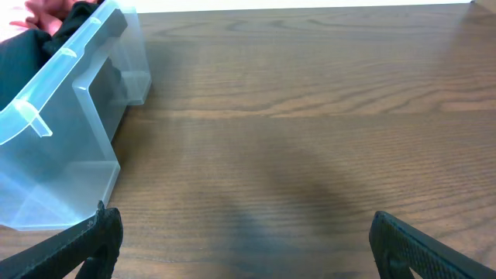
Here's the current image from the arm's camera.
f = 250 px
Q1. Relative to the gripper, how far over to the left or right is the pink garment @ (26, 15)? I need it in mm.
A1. left: 183 mm

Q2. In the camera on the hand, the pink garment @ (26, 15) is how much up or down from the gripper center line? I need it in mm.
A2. up: 78 mm

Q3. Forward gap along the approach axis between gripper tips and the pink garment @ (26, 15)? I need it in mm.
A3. 158 mm

